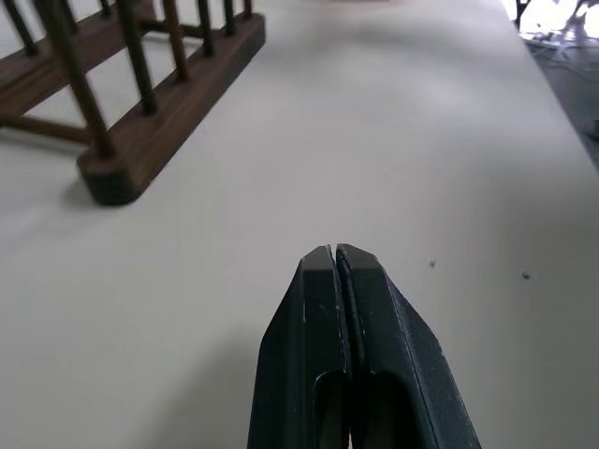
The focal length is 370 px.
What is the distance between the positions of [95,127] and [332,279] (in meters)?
0.138

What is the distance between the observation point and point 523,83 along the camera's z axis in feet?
0.951

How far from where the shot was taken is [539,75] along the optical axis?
0.302 m

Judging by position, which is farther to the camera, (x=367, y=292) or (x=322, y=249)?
(x=322, y=249)

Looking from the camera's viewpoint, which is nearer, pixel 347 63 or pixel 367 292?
pixel 367 292

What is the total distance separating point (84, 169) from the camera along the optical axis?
166 millimetres

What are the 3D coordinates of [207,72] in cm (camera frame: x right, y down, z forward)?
(-5.9, -9.9, 23.8)

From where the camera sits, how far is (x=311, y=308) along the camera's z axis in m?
0.069

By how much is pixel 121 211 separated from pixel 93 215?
1.2 centimetres

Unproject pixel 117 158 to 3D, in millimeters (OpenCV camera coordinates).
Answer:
(-85, -32, 173)

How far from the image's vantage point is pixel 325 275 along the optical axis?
7.7 centimetres

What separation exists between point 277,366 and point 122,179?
0.457 ft

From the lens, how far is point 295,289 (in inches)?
2.97

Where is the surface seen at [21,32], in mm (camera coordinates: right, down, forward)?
(-175, -123, 232)

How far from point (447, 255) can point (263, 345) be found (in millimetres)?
120

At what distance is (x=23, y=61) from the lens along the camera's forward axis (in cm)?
23.4

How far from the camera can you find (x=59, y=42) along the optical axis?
0.136 m

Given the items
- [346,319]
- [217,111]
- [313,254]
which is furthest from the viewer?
[217,111]

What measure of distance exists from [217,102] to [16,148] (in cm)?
11.8

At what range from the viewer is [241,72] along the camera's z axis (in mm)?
275

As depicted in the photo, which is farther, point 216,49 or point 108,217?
point 216,49

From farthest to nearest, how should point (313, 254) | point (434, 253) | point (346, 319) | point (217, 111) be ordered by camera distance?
point (217, 111) > point (434, 253) > point (313, 254) > point (346, 319)
